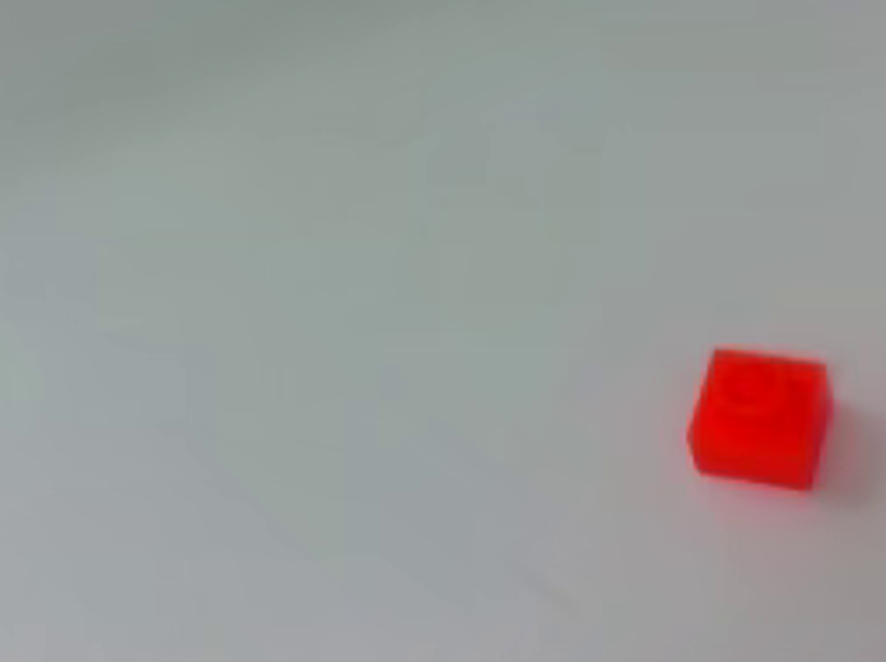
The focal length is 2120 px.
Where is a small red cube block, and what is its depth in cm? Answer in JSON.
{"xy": [765, 408], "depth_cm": 29.1}
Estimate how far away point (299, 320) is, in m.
0.34
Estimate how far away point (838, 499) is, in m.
0.29
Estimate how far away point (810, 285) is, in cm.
31.1
